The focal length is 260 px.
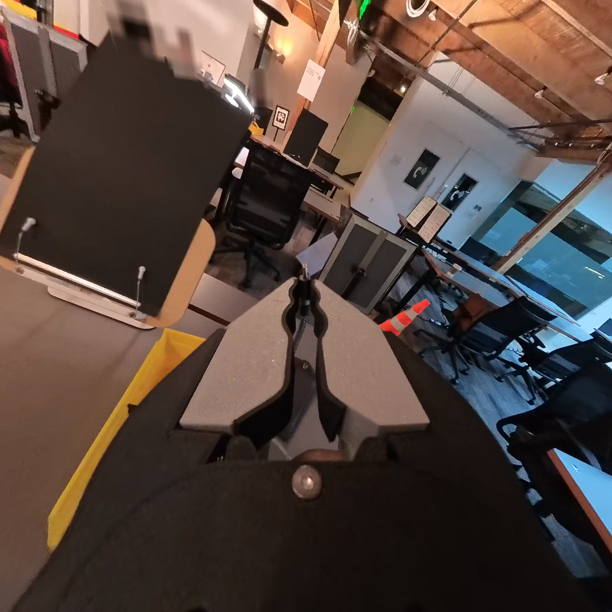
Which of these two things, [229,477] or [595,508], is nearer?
[229,477]

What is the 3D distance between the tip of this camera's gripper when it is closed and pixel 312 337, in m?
0.686

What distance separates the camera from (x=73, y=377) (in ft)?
1.456

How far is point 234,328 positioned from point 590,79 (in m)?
6.236

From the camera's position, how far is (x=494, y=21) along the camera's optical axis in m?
3.474

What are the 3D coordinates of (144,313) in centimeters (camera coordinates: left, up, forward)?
(31.4, -1.4, 49.9)

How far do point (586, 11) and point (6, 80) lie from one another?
5113mm

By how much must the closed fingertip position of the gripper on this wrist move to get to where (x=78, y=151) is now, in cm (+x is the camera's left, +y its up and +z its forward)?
(40.7, 26.3, 30.7)

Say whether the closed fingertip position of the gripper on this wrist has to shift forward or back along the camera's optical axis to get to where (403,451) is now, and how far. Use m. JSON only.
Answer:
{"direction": "back", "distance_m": 0.094}

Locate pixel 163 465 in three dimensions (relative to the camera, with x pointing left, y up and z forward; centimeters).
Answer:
(3.1, -3.5, 5.6)

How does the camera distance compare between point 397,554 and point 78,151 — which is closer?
point 397,554

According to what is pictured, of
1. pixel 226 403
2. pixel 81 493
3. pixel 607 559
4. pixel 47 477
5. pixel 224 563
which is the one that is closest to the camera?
pixel 224 563

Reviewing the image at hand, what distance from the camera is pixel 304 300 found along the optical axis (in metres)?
0.135

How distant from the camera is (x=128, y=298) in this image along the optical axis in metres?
0.492

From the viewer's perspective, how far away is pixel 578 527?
113.5 cm

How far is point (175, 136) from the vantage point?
49.7 centimetres

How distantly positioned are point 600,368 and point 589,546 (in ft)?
4.750

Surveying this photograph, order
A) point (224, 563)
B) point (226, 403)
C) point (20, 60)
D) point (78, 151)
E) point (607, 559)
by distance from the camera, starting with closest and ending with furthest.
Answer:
1. point (224, 563)
2. point (226, 403)
3. point (78, 151)
4. point (20, 60)
5. point (607, 559)

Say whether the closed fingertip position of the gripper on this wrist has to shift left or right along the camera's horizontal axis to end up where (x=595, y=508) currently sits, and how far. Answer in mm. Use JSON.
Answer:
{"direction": "right", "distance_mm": 1004}

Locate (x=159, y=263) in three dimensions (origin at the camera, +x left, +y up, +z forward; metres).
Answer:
(0.284, 0.082, 0.496)

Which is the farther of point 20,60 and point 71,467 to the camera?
point 20,60

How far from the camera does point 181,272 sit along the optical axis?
50.6 centimetres

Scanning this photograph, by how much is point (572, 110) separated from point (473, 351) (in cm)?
522.0

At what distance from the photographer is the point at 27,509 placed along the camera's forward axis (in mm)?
319

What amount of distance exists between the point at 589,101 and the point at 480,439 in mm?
6279

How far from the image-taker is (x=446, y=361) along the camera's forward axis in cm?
281.0

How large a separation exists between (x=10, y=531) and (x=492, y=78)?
724.7 centimetres
